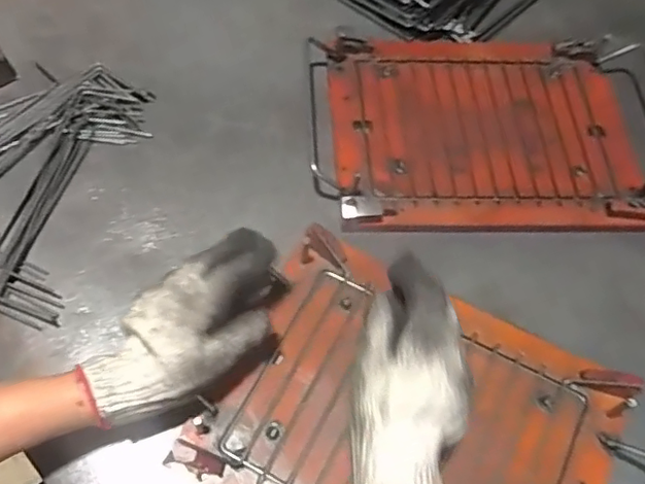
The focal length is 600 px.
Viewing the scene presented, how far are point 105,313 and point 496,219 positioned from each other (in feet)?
1.22

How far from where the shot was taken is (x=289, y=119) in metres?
0.65

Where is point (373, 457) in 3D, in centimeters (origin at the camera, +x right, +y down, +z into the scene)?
(3.0, 13.0, 35.1)

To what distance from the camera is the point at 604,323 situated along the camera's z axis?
0.56m

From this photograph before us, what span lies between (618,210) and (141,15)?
0.54 metres

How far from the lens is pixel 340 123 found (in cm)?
64.2

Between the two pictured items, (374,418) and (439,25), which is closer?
(374,418)

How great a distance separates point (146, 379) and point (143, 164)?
27.1cm

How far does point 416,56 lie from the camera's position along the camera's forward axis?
0.70 metres

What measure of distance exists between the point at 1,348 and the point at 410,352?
1.153 feet

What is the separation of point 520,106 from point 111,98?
1.411ft

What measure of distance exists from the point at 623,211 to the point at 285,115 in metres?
0.34

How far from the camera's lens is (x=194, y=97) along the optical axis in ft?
2.14

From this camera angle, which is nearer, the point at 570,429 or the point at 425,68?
the point at 570,429

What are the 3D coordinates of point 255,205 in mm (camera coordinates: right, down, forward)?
(-67, -34, 588)

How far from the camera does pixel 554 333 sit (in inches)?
21.82

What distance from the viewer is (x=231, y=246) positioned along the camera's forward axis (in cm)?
45.7

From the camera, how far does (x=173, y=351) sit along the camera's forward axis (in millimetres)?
408

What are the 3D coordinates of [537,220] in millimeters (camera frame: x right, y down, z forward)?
(204, -17, 600)

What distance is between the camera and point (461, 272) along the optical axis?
0.57 meters

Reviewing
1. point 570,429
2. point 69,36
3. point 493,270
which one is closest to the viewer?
point 570,429

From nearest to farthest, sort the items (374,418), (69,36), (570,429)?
(374,418)
(570,429)
(69,36)

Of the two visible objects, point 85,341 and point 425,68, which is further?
point 425,68
